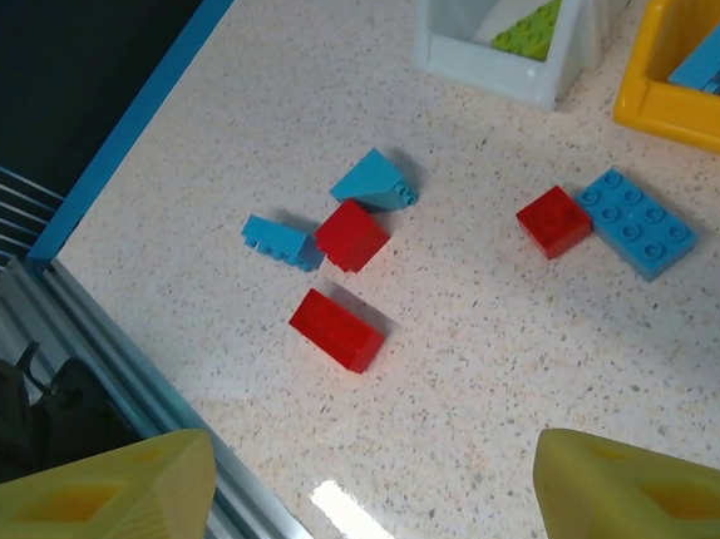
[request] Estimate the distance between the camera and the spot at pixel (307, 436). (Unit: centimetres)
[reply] 34 centimetres
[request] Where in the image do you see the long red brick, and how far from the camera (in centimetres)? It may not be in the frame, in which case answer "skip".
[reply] (335, 330), 34 centimetres
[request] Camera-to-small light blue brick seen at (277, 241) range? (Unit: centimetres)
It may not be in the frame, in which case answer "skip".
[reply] 38 centimetres
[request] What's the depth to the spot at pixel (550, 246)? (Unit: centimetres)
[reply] 29 centimetres
